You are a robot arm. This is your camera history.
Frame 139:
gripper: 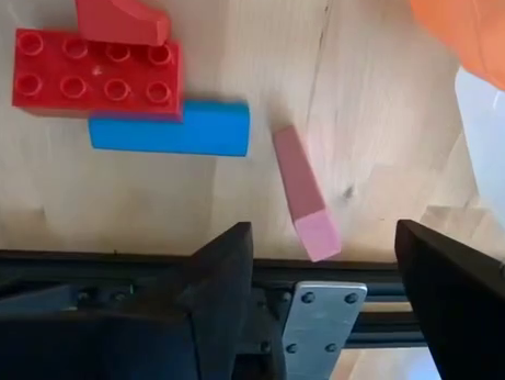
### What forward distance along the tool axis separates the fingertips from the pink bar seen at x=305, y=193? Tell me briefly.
0.04 m ahead.

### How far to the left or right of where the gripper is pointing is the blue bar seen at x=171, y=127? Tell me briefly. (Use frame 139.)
Around 0.07 m left.

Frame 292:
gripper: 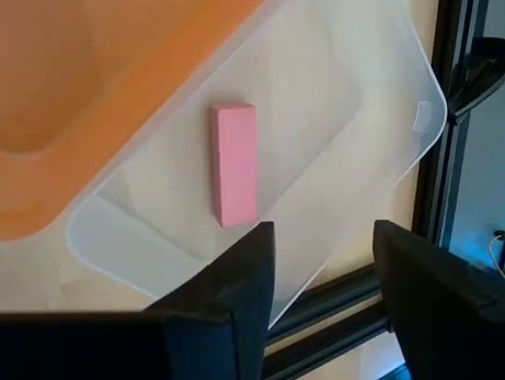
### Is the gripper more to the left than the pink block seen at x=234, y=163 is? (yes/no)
no

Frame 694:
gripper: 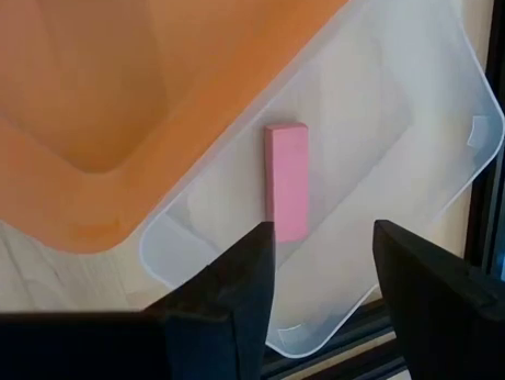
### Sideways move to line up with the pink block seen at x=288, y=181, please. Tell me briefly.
Best guess: 0.01 m left.

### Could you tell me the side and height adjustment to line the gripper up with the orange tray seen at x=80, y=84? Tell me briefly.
Shift 0.11 m left and 0.04 m up.

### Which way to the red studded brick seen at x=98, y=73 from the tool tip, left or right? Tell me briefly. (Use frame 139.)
Left!

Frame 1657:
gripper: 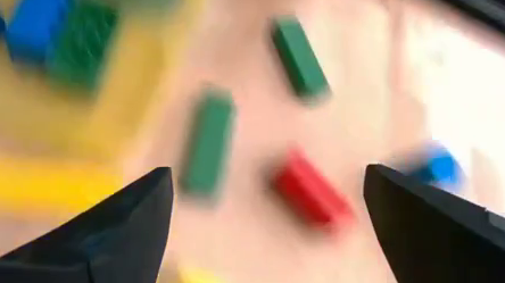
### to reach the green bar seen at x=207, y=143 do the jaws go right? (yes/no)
no

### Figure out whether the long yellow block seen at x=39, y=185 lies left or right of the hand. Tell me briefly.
For the long yellow block seen at x=39, y=185, it's left.

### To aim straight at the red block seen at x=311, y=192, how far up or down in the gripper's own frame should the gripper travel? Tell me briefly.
Target offset 0.07 m down.

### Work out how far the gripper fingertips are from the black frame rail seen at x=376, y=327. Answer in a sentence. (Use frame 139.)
The fingertips are 0.20 m from the black frame rail seen at x=376, y=327.

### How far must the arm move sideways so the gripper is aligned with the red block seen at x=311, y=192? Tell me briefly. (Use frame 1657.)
Something like 0.04 m right.

